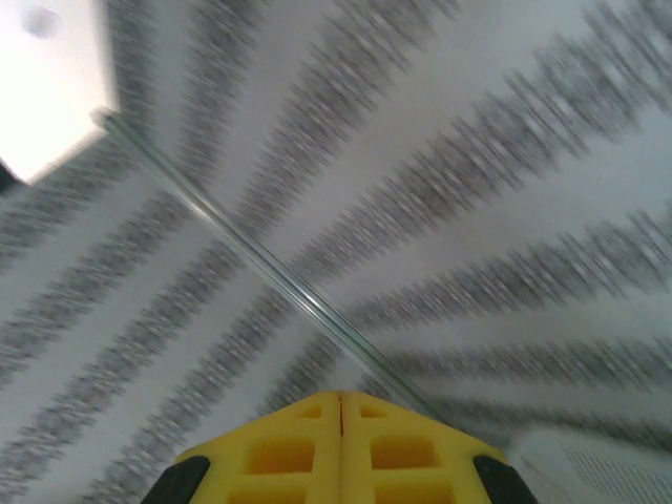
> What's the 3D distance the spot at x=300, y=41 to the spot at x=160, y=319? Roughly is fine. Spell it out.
fifty-four centimetres
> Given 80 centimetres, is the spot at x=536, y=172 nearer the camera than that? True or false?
true
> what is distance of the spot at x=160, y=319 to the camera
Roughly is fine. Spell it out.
seventy-three centimetres
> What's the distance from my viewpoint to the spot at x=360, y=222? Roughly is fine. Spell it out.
fifty-three centimetres
